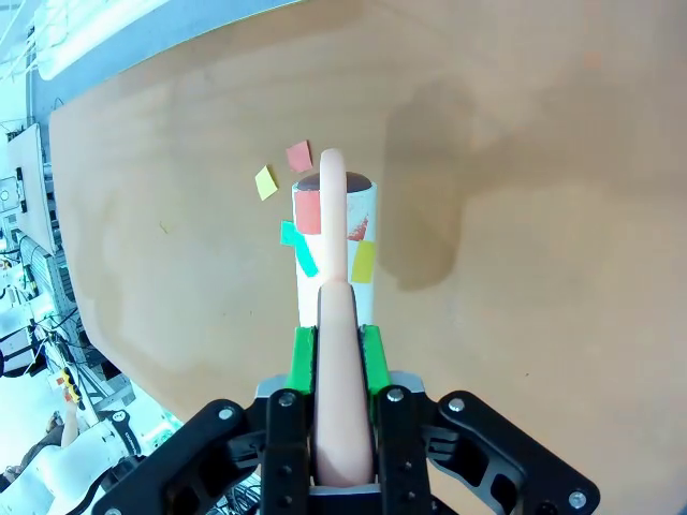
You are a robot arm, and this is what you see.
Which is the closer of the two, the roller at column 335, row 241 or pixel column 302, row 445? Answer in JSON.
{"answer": "pixel column 302, row 445"}
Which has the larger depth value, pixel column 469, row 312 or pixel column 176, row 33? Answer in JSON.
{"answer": "pixel column 176, row 33"}
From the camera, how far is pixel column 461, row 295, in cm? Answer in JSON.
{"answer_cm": 27.2}
